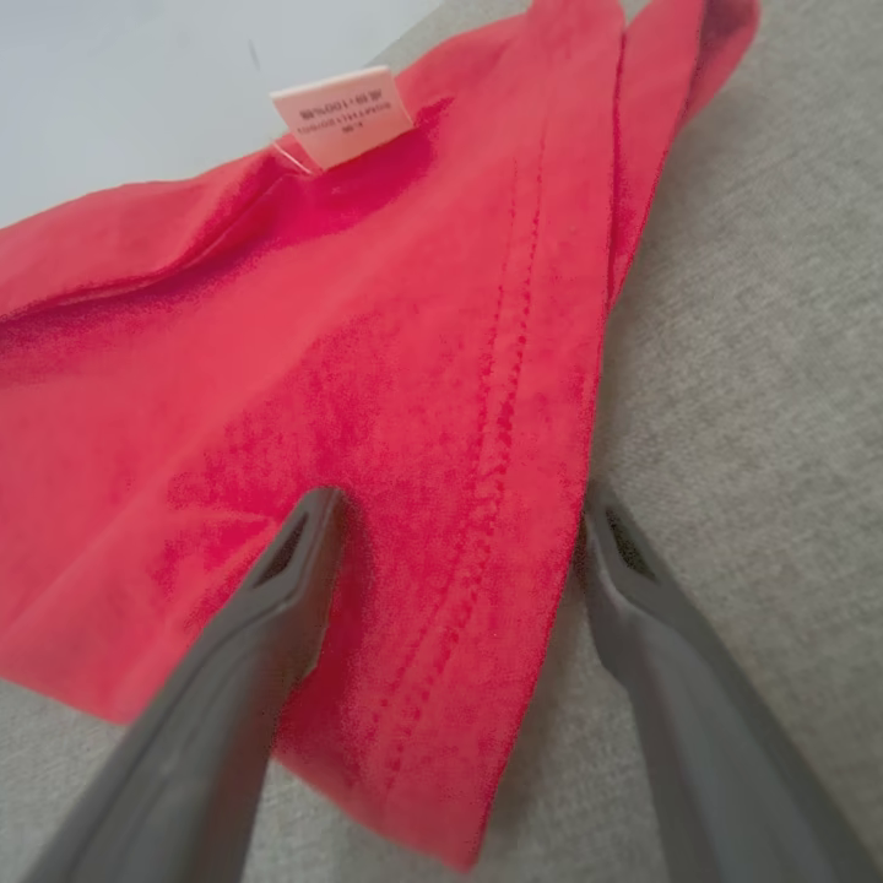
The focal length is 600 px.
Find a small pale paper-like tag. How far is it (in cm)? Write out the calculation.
Position in the image: (346, 113)
Opposite edges: (287, 134), (403, 105)
Span in pixels = √((403 − 287)² + (134 − 105)²) = 120 px
Actual span ≈ 2.6 cm
Depth = focal length × actual span ÷ span in pixels = 600 × 2.6 ÷ 120 = 13.0 cm
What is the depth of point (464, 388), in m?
0.100
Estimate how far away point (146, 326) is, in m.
0.166
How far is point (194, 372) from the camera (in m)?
0.148
